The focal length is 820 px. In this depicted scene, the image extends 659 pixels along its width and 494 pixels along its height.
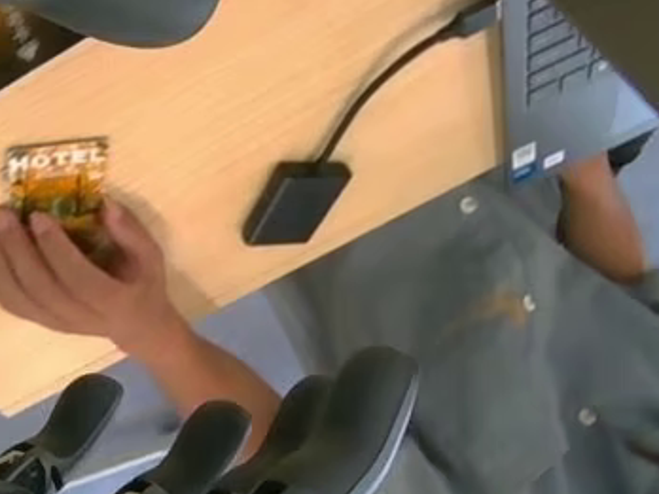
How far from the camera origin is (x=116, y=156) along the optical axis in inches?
17.73

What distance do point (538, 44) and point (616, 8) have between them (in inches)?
5.80

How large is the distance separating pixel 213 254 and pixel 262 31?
0.607ft

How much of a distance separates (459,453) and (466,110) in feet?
0.885

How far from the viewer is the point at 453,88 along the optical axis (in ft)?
1.747

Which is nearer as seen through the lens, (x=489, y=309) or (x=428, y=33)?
(x=428, y=33)

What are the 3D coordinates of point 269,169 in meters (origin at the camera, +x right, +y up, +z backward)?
(-0.039, 0.048, -0.518)

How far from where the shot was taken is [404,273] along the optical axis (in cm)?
75.4

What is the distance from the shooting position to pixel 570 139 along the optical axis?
0.625 m

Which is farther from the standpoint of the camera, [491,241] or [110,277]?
[491,241]

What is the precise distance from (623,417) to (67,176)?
0.495 meters

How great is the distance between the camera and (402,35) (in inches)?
18.58

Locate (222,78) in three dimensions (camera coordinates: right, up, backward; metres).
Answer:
(-0.058, 0.088, -0.440)

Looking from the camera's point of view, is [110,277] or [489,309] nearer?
[110,277]

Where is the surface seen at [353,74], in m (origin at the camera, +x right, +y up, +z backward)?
(0.011, 0.096, -0.481)

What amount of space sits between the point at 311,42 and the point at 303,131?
6.6 cm

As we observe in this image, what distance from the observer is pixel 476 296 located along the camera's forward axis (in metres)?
0.725

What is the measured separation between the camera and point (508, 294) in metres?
0.720

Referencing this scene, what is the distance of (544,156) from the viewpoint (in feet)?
2.064

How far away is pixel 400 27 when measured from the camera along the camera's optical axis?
0.466 metres

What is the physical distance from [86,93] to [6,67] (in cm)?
21.9
